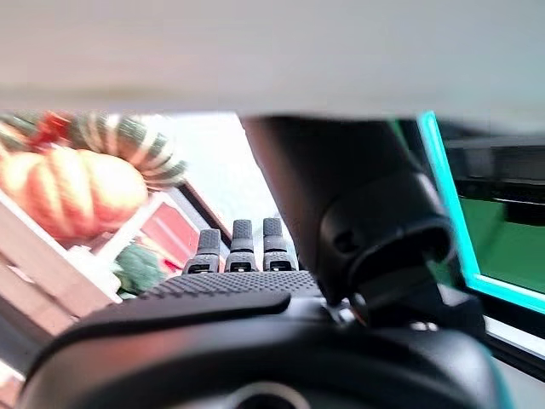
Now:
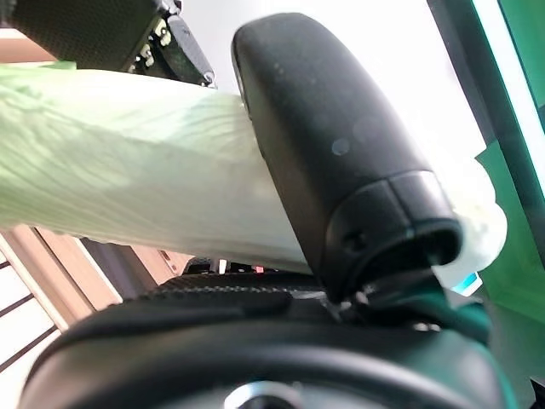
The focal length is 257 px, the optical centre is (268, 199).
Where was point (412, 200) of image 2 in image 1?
moved
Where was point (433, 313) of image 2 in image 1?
on the gripper
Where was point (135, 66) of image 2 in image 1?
out of view
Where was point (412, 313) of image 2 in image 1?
on the gripper
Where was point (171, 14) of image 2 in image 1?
out of view
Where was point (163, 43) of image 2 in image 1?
out of view
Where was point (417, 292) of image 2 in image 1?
on the gripper
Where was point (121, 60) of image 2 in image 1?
out of view
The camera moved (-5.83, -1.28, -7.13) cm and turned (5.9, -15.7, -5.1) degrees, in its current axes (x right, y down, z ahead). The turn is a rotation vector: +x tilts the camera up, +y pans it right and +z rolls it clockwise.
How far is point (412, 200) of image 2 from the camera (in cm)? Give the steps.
Match in image 1: it moved, so can't triangulate
Estimated depth ≈ 5.2 cm
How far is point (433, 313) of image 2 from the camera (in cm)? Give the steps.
Match in image 1: it moves with the camera, so can't triangulate
Estimated depth ≈ 5.4 cm
